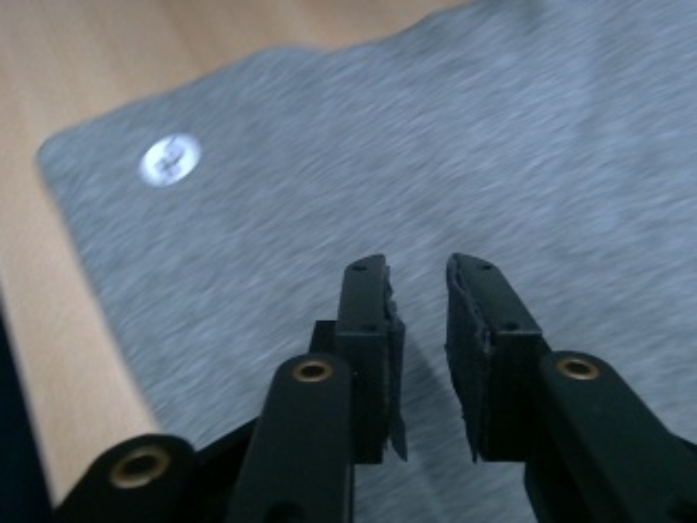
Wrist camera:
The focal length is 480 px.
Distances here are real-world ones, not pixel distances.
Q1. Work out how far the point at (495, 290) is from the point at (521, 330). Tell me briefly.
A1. Estimated: 0.5 inches.

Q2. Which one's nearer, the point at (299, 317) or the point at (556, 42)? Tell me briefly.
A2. The point at (299, 317), it seems.

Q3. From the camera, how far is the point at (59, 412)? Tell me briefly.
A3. Its depth is about 5.2 inches.

